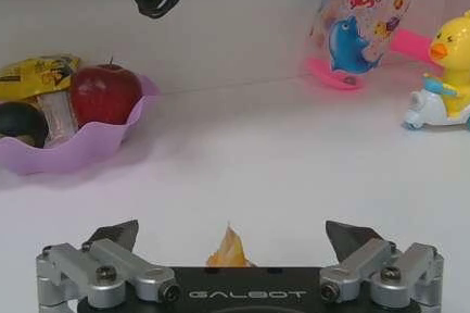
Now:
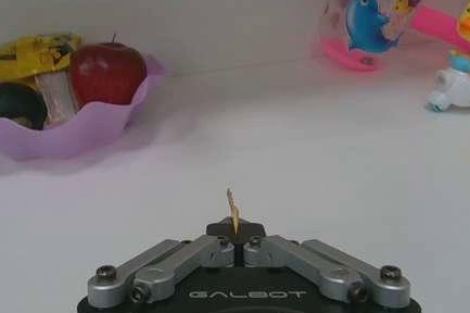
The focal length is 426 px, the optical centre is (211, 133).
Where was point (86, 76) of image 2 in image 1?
[85, 97]
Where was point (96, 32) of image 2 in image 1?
[94, 53]
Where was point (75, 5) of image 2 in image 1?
[75, 29]
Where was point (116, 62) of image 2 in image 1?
[113, 84]
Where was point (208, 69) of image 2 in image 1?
[201, 87]
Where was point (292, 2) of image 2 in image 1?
[279, 25]
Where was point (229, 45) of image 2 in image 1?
[220, 65]
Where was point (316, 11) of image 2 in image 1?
[302, 33]
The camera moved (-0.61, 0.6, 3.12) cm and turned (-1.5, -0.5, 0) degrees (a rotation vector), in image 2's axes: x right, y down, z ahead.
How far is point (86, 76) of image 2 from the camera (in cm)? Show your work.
Match in image 1: (85, 97)
Lens distortion: small
With the camera's turn undone = (85, 97) rotated by (1.5, 0.5, 0) degrees = (89, 86)
Disparity in y = 86 − 76 = 10 px
Pixels from centre = 86 − 133 = -47 px
Depth = (focal length × move down − pixels from centre × move ahead) ÷ disparity = (426 × 0.6 − (-47) × 3.12) ÷ 10 = (255.6 − (-146.64)) ÷ 10 = 402.24 ÷ 10 = 40.2 cm
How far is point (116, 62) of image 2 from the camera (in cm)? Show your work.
Match in image 1: (113, 84)
Lens distortion: small
With the camera's turn undone = (113, 84) rotated by (1.5, 0.5, 0) degrees = (117, 73)
Disparity in y = 73 − 62 = 11 px
Pixels from centre = 73 − 133 = -60 px
Depth = (focal length × move down − pixels from centre × move ahead) ÷ disparity = (426 × 0.6 − (-60) × 3.12) ÷ 11 = (255.6 − (-187.2)) ÷ 11 = 442.8 ÷ 11 = 40.3 cm
